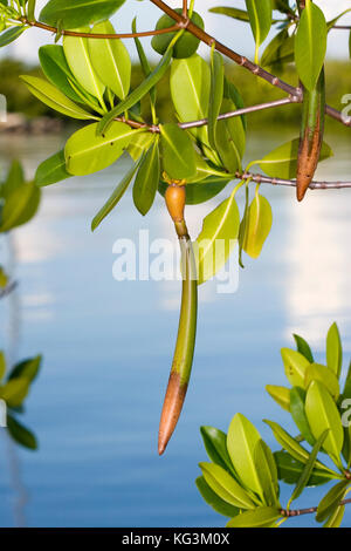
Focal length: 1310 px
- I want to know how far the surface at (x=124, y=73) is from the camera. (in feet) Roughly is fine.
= 5
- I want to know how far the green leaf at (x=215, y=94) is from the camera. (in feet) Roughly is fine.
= 4
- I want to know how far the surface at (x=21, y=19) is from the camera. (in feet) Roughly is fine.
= 4
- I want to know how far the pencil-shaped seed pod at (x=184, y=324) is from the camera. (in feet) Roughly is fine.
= 4
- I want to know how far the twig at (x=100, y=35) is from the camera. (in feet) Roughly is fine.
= 4
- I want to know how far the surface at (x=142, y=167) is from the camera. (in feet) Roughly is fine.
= 4
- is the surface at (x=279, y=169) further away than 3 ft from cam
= yep
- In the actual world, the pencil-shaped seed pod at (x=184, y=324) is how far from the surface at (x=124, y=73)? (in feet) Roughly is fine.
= 1
